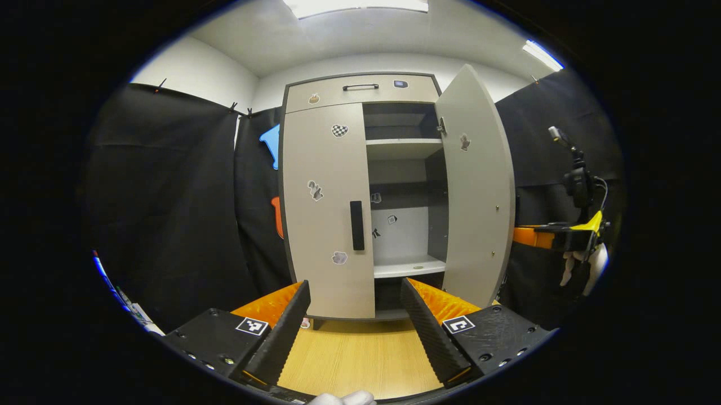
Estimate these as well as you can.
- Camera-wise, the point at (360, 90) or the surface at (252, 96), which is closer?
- the point at (360, 90)
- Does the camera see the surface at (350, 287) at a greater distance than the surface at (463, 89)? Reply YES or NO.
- YES
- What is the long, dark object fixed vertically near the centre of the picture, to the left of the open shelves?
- It is a black handle on the closed cabinet door.
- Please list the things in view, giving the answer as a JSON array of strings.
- ["cabinet", "cabinet doors", "drawer", "handles", "shelves", "stickers", "gripper jaws", "square black-and-white markers", "black fabric", "ceiling lights", "wood-coloured surface"]
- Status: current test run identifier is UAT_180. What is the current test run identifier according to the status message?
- The current test run identifier is UAT_180.
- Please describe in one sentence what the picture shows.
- The picture is a wide-angle view of a light-coloured cabinet with one door standing open, seen from behind the two jaws of a gripper in a space hung with black fabric.
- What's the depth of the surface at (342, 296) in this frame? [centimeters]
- 51.8cm
